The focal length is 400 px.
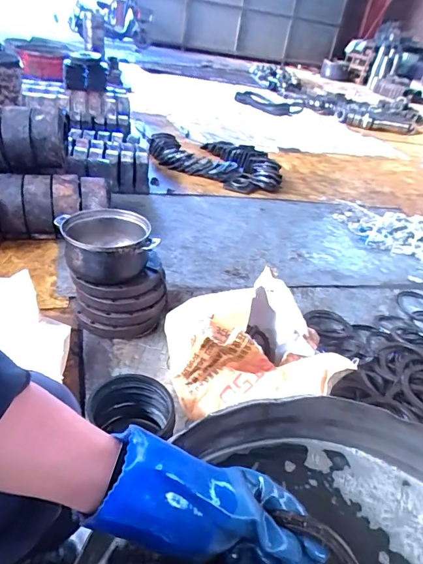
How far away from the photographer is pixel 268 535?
0.345 meters

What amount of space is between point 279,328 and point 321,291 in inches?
14.32

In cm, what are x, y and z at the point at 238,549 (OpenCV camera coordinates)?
(2.6, 25.2, 38.0)

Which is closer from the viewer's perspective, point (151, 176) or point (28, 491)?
point (28, 491)

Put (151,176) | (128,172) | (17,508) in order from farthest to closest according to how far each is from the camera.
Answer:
1. (151,176)
2. (128,172)
3. (17,508)

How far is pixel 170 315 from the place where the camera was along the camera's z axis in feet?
3.307

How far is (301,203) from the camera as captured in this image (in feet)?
5.826

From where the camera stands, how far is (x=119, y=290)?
95.9 cm

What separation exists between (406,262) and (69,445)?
57.13 inches

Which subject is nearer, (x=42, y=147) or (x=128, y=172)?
(x=42, y=147)

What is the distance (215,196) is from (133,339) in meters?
0.918

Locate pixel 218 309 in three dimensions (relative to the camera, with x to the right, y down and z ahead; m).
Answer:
(0.016, 0.064, 0.950)

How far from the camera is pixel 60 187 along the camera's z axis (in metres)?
1.271

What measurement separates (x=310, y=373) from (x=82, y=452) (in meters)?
0.559

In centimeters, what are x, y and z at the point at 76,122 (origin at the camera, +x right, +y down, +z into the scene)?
(-69.4, -82.2, 207.3)

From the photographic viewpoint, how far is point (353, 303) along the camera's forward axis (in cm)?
123.2

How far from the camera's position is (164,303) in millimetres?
1053

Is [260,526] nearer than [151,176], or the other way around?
[260,526]

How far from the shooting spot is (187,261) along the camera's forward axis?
1.339m

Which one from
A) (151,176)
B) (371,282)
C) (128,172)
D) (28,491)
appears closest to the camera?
(28,491)

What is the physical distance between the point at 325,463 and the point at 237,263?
87.7cm

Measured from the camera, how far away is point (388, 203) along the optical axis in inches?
75.29

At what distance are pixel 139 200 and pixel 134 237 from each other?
25.66 inches
